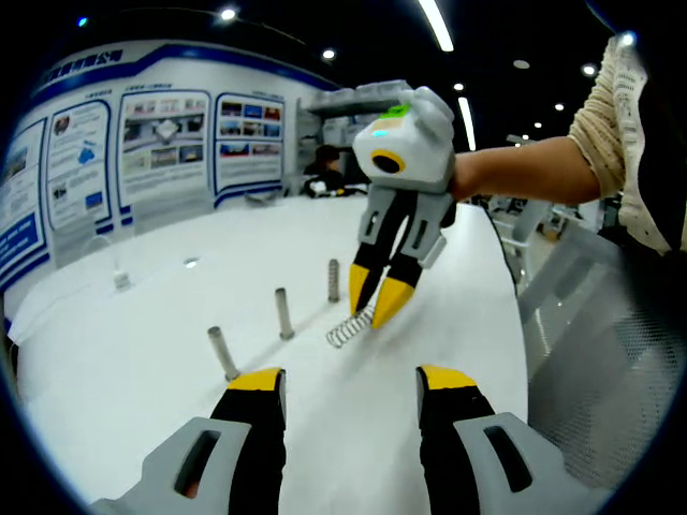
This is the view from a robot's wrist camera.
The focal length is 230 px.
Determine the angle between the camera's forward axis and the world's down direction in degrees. 68°
